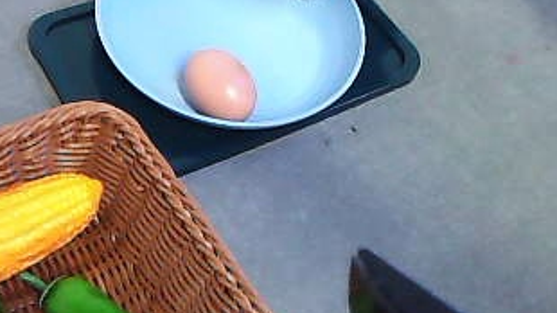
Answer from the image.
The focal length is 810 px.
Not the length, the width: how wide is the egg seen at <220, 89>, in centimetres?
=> Probably around 5.1 cm.
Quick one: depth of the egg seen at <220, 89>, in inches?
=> 21.6 in or so.
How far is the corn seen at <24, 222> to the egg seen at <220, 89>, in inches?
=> Around 6.6 in, point to point.
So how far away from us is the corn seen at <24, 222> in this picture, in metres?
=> Around 0.450 m.
